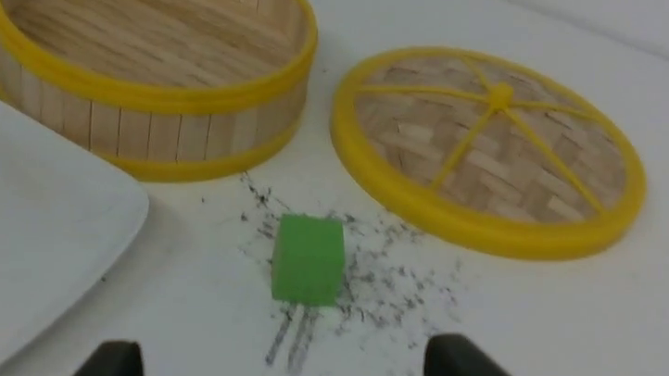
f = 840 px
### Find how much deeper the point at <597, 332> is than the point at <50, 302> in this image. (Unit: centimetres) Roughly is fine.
9cm

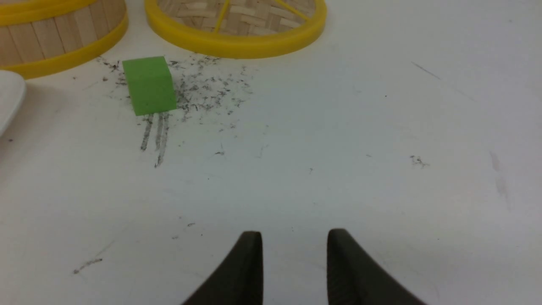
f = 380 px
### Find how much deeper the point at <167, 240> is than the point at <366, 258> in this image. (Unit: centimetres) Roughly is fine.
15cm

